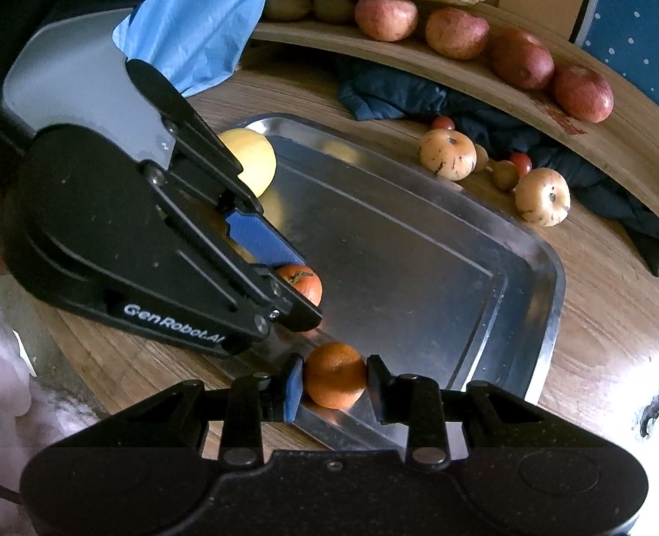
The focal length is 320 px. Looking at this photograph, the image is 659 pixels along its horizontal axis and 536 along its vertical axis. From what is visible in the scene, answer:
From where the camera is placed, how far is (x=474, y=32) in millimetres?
228

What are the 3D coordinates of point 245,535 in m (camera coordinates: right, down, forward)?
(-0.013, 0.039, 0.034)

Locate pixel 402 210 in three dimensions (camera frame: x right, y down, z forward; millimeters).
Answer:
(55, -44, 240)

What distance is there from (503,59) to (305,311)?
0.975 feet

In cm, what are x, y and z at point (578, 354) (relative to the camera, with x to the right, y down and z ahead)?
(18.3, 6.0, 18.1)

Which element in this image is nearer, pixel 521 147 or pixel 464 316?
pixel 464 316

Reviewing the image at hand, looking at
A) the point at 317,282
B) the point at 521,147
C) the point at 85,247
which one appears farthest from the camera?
the point at 521,147

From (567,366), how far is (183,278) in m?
0.238

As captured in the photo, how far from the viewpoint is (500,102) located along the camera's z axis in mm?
237

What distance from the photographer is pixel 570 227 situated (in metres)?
0.242

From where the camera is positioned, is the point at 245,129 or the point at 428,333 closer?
the point at 428,333

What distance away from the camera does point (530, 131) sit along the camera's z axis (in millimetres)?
250

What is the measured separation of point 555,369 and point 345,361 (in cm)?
15.1

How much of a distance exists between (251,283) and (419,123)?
0.283 metres

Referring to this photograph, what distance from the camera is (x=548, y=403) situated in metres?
0.164

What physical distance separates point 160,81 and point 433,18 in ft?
0.909

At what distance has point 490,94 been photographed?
0.778ft

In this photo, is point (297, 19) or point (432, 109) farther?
point (297, 19)

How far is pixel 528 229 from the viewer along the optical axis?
0.219 meters

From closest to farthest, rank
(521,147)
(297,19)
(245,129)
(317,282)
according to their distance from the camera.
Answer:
(317,282), (245,129), (521,147), (297,19)

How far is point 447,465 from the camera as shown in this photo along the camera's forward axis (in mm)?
50

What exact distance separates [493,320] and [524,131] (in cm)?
19.5

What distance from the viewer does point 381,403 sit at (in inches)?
4.20
